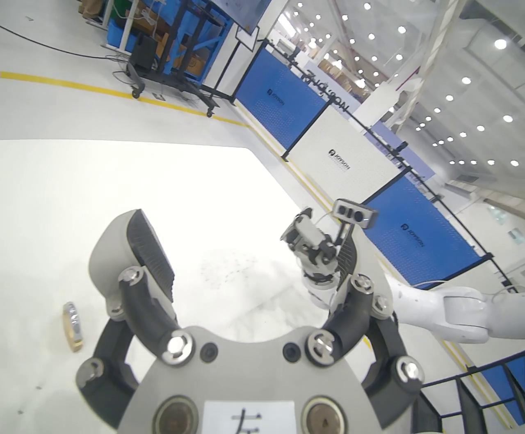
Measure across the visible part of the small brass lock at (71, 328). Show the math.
Physical size ≈ 5.6 cm
Endpoints: (68, 301), (75, 352)
Size in pixels = √((75 − 68)² + (352 − 301)²) = 51 px
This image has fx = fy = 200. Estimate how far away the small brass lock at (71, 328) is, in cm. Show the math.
Depth = focal length × physical size ÷ size in pixels = 200 × 5.6 ÷ 51 = 22.0 cm
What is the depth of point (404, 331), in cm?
228.7
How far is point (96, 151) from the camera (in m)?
0.362
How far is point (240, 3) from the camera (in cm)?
189.9
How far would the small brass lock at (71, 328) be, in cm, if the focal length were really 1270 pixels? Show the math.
Depth = focal length × physical size ÷ size in pixels = 1270 × 5.6 ÷ 51 = 139.5 cm
